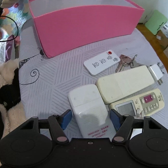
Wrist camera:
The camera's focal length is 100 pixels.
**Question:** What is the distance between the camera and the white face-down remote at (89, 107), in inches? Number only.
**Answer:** 6.1

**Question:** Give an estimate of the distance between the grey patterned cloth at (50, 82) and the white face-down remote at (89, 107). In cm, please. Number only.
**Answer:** 9.1

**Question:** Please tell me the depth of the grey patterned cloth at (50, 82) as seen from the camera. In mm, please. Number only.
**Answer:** 186

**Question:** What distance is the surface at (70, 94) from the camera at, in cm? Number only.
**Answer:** 16.2

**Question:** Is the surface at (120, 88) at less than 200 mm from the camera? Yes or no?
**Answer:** yes

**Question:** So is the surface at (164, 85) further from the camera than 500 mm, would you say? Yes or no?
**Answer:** no

